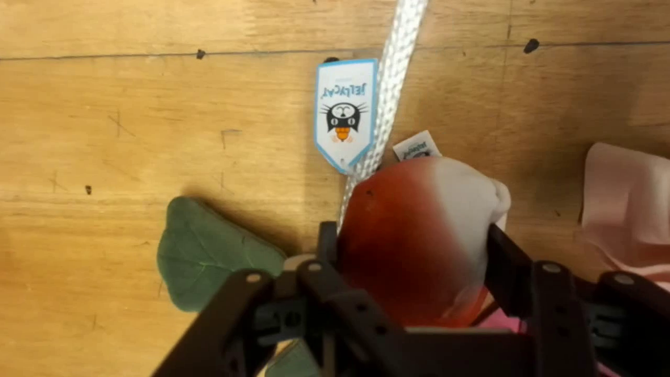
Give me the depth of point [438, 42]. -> 6.9 in
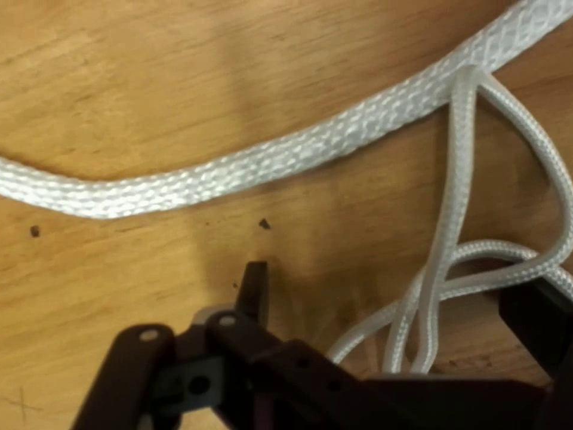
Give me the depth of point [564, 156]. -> 5.7 in
